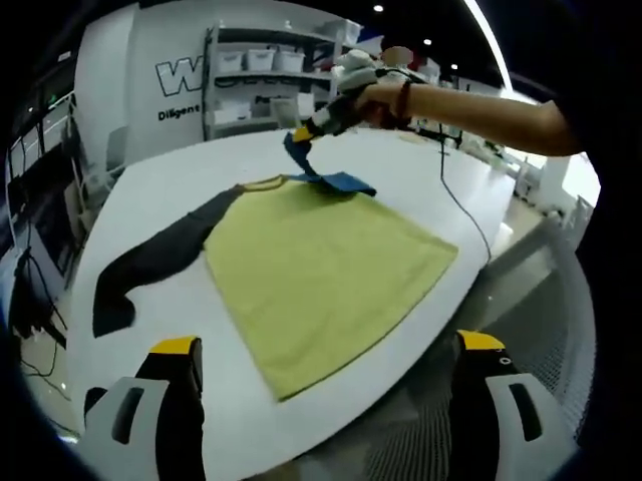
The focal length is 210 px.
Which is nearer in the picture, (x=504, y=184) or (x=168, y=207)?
(x=168, y=207)

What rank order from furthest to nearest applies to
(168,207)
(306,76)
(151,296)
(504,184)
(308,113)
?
(308,113) > (306,76) > (504,184) > (168,207) > (151,296)

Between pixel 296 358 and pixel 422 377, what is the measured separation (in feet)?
0.44

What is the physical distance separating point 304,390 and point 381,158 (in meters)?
0.81

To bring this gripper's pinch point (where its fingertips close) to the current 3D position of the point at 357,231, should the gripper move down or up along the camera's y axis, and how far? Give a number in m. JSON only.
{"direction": "up", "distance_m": 0.064}

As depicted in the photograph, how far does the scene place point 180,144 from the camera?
1.91m

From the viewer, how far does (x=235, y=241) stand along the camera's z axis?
0.31 meters

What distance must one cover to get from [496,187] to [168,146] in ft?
9.87

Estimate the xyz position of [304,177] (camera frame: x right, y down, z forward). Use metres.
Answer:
(-0.053, -0.157, 0.520)

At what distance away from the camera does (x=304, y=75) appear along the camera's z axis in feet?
6.07

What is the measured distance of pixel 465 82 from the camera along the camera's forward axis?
1366mm

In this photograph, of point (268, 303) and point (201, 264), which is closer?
point (268, 303)

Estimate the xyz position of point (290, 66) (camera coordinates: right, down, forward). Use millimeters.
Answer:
(-381, -1878, 1718)

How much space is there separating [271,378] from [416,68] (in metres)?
5.22

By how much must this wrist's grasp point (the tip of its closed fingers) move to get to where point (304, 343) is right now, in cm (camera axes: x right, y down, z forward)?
(-1.9, 5.6, 7.7)

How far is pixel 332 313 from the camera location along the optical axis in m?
0.23

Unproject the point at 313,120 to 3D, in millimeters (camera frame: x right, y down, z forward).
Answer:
(-19, -190, 301)

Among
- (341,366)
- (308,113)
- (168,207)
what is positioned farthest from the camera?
(308,113)

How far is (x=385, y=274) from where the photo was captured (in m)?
0.29

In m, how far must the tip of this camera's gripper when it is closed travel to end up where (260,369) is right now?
0.11

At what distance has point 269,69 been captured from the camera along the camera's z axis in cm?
161.9

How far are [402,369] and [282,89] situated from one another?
10.505 feet

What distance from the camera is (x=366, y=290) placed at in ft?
0.87

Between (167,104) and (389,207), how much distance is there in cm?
266.6

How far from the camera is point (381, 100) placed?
0.26 meters

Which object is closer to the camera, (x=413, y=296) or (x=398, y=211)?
(x=413, y=296)

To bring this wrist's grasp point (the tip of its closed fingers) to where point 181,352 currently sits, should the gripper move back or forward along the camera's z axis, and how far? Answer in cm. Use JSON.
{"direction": "back", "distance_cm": 5.2}
